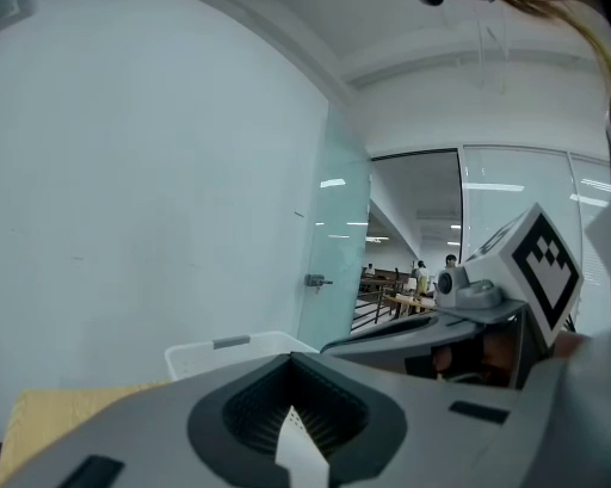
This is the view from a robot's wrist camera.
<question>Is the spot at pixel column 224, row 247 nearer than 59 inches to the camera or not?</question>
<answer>Yes</answer>
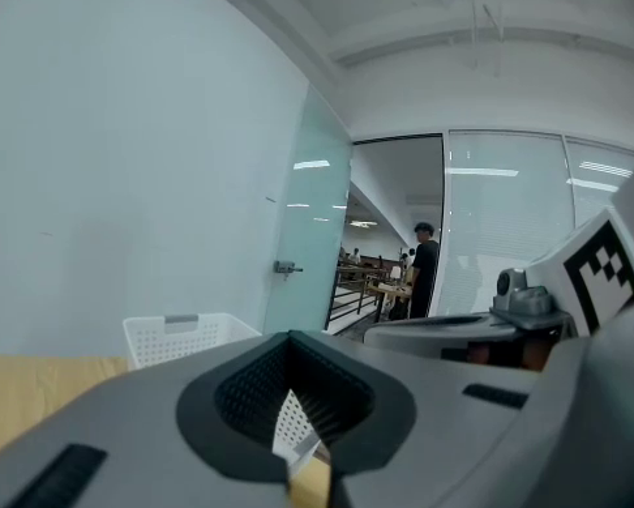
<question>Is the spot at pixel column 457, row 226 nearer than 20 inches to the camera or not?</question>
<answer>No</answer>
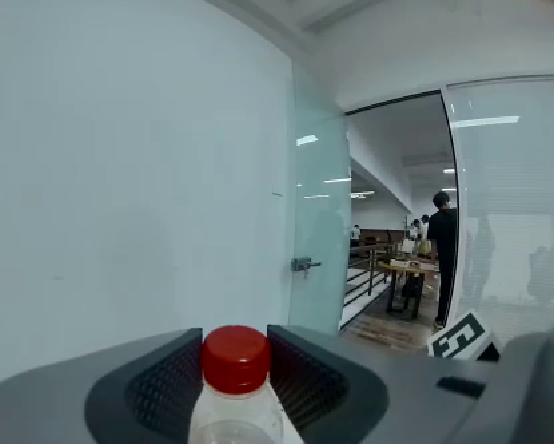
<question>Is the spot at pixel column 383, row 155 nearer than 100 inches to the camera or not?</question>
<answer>No</answer>
